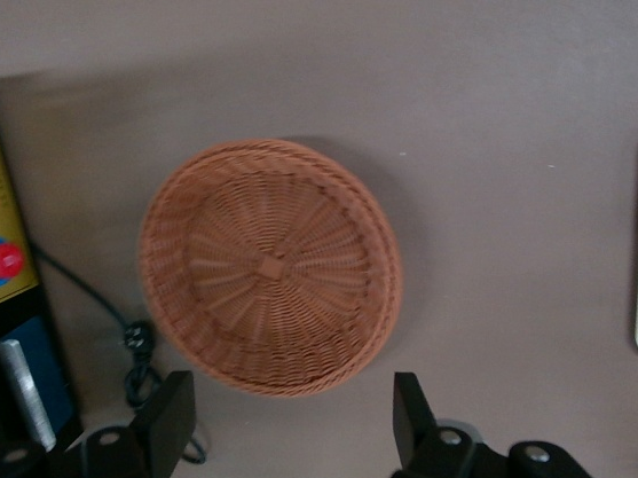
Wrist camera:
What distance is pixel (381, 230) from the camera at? roughly 0.436 meters
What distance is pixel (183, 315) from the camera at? roughly 0.535 meters
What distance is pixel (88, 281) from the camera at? roughly 0.584 meters
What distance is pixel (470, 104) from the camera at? roughly 0.445 meters
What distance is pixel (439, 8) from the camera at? roughly 0.428 meters
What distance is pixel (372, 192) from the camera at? roughly 0.486 meters
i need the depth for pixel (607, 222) roughly 0.451 meters
